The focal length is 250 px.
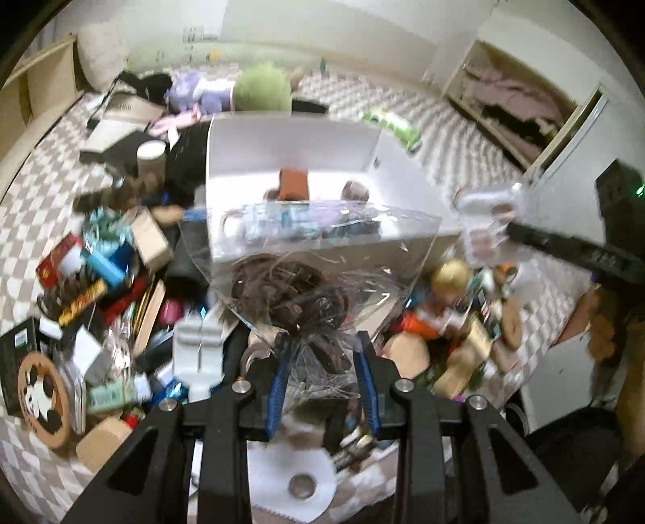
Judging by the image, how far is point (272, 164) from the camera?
401 millimetres

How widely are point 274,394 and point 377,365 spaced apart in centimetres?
4.1

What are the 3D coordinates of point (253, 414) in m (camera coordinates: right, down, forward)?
(-0.021, 0.044, 0.067)

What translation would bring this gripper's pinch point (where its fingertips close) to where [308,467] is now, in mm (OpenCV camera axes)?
(-11, 152, 58)

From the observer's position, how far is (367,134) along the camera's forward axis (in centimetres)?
41.4

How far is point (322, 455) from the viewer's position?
0.200 meters

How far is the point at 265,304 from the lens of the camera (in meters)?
0.093

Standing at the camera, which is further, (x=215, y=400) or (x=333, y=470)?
(x=333, y=470)

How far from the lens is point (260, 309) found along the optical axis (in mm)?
94

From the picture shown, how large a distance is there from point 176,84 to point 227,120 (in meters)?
0.266

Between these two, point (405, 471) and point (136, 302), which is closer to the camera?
point (405, 471)

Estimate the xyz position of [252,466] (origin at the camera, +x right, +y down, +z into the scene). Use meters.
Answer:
(-0.063, 0.177, 0.173)

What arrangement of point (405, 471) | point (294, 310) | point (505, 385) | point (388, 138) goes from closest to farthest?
1. point (405, 471)
2. point (294, 310)
3. point (505, 385)
4. point (388, 138)

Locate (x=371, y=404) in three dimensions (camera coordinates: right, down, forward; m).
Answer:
(0.017, 0.043, 0.073)

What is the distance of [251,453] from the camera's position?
17.9 cm

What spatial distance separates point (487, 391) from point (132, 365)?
473 millimetres

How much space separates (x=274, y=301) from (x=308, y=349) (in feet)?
0.088

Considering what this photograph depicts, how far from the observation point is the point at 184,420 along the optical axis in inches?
2.35

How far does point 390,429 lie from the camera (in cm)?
6.3

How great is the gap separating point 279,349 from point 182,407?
0.047 metres

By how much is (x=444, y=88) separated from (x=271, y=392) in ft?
5.295

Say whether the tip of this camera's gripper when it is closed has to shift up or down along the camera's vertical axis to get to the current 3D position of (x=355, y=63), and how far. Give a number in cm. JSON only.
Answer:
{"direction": "up", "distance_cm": 106.9}

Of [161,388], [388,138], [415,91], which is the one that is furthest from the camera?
[415,91]

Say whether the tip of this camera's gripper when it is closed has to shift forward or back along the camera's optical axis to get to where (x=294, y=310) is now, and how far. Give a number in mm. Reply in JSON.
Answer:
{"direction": "back", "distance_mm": 35}

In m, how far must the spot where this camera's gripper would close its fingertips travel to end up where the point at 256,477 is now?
0.167

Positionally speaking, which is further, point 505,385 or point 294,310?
point 505,385

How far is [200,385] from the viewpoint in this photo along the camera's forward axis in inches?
6.88
